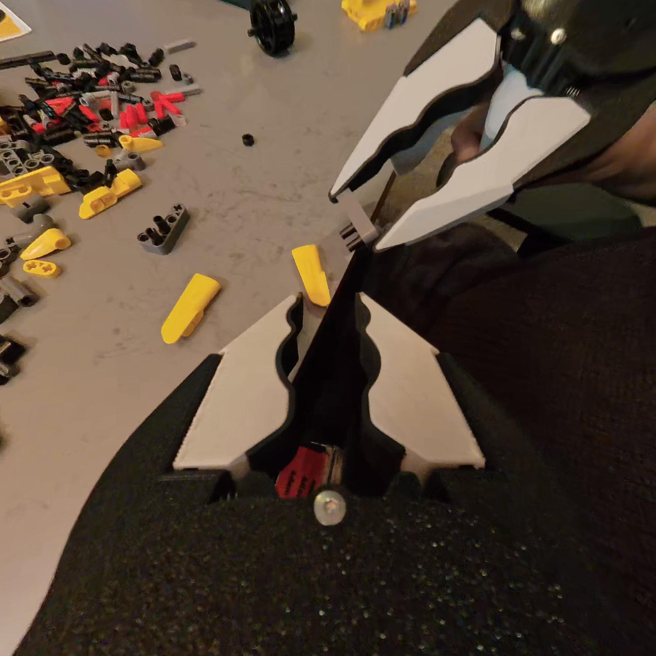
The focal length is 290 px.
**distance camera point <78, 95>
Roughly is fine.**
0.19 meters.

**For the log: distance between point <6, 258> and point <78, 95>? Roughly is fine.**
0.13 meters.

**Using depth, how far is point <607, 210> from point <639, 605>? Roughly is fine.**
0.38 meters.

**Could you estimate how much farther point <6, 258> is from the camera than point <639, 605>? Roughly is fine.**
0.06 meters.

